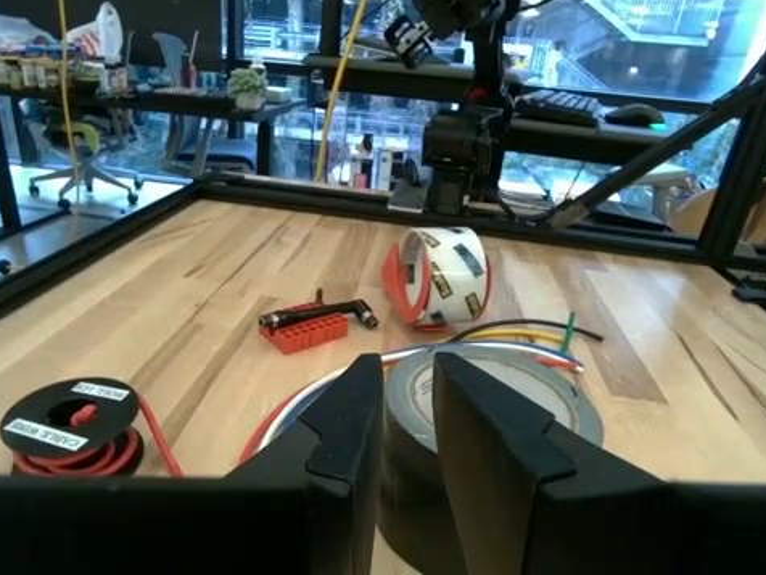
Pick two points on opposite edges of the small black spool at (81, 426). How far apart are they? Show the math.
True span ≈ 6.5 cm
Endpoints: (0, 426), (131, 426)
Span in pixels = 131 - 0 = 131 px
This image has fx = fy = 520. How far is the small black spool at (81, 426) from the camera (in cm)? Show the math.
Distance from the camera = focal length · true span / span in pixels = 520 · 6.5 / 131 = 25.8 cm
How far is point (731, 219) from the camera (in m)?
0.667
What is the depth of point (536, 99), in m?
1.026
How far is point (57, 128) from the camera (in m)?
3.227
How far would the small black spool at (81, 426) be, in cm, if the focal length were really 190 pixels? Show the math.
Distance from the camera = focal length · true span / span in pixels = 190 · 6.5 / 131 = 9.4 cm
